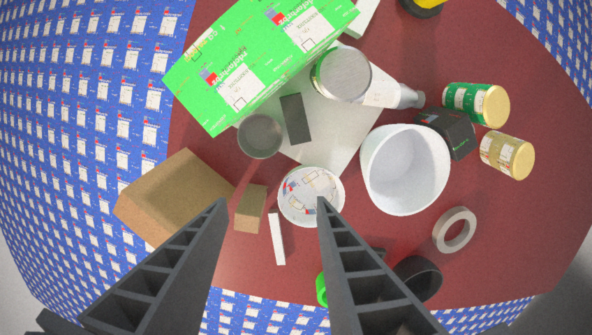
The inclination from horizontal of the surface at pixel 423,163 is 80 deg.
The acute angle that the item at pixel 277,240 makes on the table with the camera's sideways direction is 85 deg.
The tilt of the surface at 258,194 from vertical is 0 deg.
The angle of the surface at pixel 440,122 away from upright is 0 deg.
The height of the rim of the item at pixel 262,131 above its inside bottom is 2 cm.
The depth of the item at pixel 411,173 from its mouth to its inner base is 9 cm.
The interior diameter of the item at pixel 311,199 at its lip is 10 cm.
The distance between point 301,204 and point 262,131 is 15 cm.
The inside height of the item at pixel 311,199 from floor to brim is 5 cm.
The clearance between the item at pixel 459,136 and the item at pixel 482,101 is 2 cm.
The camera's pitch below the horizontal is 71 deg.
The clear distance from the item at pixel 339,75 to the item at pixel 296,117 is 2 cm.
